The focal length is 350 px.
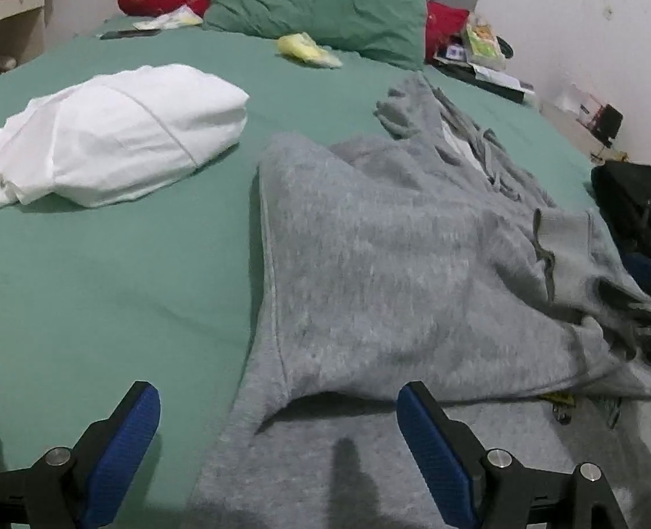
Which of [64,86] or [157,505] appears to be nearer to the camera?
[157,505]

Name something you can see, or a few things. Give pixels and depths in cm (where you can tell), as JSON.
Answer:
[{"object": "folded white garment", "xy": [110, 142], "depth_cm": 21.8}, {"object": "green bed sheet", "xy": [81, 269], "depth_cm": 18.3}, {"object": "large grey hoodie", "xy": [397, 269], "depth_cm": 17.3}, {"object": "black bag", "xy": [650, 217]}]

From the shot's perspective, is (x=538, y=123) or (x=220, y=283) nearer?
(x=220, y=283)

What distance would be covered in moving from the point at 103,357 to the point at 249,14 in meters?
0.947

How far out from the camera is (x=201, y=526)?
10.0 cm

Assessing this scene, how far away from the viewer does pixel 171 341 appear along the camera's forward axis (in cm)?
16.8

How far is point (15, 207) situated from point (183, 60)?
0.453m

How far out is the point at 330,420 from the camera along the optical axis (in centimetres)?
15.6

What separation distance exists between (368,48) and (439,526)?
3.087 ft

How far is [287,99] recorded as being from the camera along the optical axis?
44.1 centimetres

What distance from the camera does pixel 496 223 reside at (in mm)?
228

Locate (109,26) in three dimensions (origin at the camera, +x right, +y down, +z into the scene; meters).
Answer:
(-0.602, -0.731, 0.731)

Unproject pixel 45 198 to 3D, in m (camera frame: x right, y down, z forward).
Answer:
(-0.224, -0.059, 0.219)

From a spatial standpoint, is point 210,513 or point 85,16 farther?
point 85,16

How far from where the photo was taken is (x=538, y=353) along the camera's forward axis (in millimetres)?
199

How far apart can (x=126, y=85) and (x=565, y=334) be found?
40.0 centimetres

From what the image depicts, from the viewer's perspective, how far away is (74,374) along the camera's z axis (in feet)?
0.454

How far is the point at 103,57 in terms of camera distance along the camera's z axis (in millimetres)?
504
